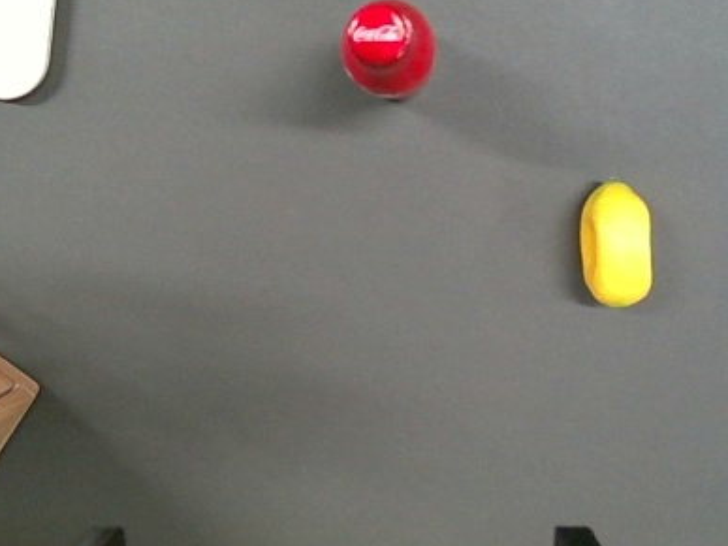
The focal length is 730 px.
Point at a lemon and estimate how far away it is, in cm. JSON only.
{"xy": [617, 224], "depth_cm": 47.0}
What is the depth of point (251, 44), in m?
0.499
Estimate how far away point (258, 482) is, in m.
0.577
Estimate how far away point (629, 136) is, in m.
0.497
